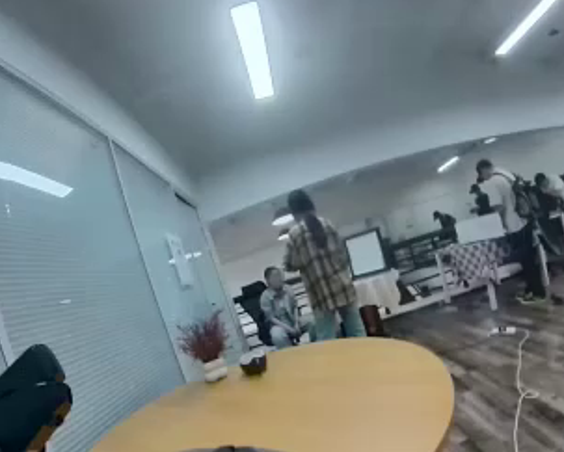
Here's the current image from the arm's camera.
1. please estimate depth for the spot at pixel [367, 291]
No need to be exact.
approx. 2.7 meters
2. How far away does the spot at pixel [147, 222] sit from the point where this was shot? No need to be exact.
approx. 2.0 meters
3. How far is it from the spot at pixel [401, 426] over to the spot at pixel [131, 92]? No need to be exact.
approx. 3.1 meters
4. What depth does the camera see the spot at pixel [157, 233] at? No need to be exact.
approx. 2.1 meters
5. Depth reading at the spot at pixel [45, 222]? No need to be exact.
approx. 0.9 meters
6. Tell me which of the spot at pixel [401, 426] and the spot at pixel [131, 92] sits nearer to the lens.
the spot at pixel [401, 426]
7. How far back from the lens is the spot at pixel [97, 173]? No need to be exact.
approx. 1.5 meters
